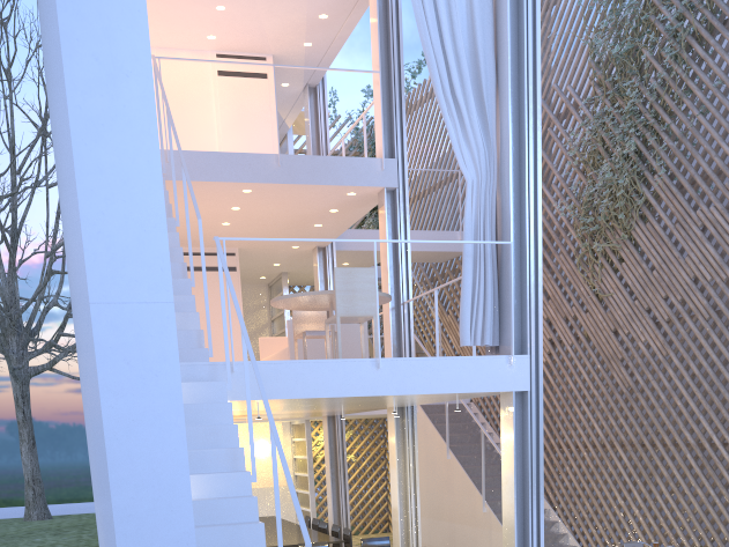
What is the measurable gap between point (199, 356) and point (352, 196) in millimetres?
2413

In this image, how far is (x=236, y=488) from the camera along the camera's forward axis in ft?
12.0

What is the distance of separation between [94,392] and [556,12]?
5.83 metres

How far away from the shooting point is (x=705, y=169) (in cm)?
623

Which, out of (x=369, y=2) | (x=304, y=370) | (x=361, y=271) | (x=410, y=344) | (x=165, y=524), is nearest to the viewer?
(x=165, y=524)

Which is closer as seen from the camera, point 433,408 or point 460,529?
point 460,529

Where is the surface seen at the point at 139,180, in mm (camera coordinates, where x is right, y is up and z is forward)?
(-512, 190, 2429)

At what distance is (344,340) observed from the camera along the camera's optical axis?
238 inches

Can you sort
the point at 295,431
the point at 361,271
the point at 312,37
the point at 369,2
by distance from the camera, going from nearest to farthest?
the point at 361,271, the point at 369,2, the point at 312,37, the point at 295,431

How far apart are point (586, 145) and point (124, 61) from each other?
5459 millimetres

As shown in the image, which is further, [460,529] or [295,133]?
[295,133]

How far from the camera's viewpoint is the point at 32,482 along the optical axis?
14849 millimetres

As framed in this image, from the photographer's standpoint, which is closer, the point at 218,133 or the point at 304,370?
the point at 304,370

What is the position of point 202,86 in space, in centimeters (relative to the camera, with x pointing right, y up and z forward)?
(-114, 121, 779)

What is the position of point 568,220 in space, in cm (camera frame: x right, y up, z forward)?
(148, 35, 755)

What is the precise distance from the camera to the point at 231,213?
713 cm

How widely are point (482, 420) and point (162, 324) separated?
634cm

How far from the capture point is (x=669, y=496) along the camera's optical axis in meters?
6.17

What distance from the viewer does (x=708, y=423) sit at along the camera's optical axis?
5.94 m

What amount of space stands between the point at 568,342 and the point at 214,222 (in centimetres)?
269

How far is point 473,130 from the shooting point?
491 centimetres

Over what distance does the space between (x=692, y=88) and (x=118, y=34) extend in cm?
469

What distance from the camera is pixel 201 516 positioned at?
3508 mm
